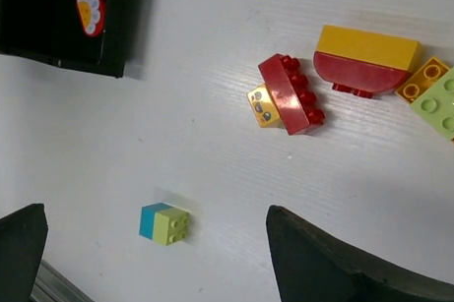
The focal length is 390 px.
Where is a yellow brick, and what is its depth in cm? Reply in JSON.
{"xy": [374, 48], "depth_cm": 26.0}
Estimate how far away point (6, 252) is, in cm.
11.5
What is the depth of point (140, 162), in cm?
45.0
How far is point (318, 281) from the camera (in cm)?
9.7
